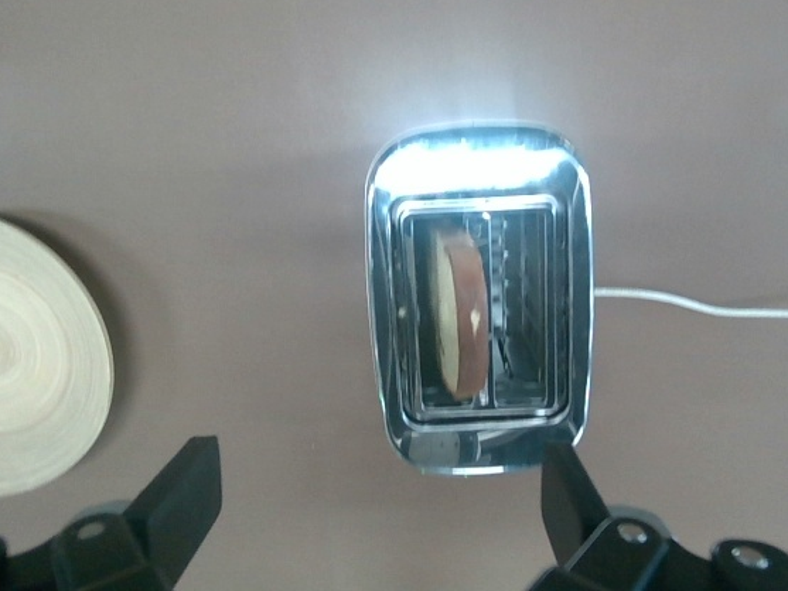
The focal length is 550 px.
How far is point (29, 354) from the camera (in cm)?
57.5
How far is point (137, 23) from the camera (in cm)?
52.3
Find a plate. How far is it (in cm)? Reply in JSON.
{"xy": [38, 340], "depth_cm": 57.0}
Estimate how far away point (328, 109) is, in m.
0.534
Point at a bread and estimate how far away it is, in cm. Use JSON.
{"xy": [459, 294], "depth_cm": 32.4}
